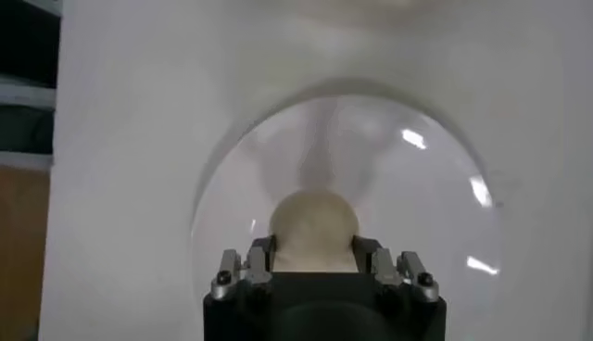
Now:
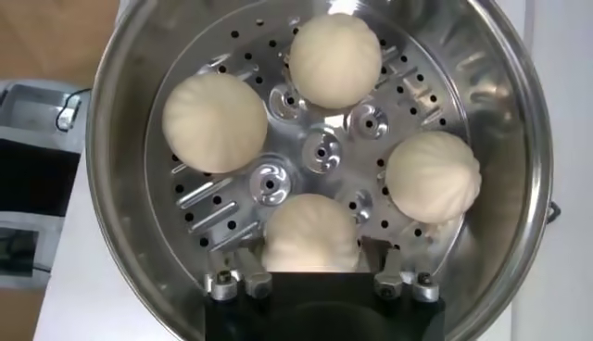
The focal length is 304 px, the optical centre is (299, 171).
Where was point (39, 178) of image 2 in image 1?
[47, 40]
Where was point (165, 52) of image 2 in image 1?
out of view
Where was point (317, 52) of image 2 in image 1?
out of view
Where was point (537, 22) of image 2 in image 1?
out of view
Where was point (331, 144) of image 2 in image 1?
out of view
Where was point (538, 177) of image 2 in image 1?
out of view
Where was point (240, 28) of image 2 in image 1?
out of view
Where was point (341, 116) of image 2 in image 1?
out of view
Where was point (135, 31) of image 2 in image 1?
out of view
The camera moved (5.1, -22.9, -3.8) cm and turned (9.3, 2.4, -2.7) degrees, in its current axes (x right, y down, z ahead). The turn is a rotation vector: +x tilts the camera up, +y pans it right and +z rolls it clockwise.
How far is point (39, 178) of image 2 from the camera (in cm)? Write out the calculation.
In image 1: (47, 40)
Lens distortion: small
Corrected for the turn = (47, 40) rotated by (-9.3, -2.4, 2.7) degrees = (46, 80)
Shift in y = 80 − 178 = -98 px
Pixels from centre = 80 − 171 = -91 px
Depth = (focal length × move down − pixels from centre × move ahead) ÷ shift = (304 × (-22.9) − (-91) × (-3.8)) ÷ (-98) = (-6961.6 − 345.8) ÷ (-98) = -7307.4 ÷ (-98) = 74.6 cm
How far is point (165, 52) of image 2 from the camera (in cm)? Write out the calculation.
In image 1: out of view, so can't triangulate
Depth by eye ≈ 22.2 cm
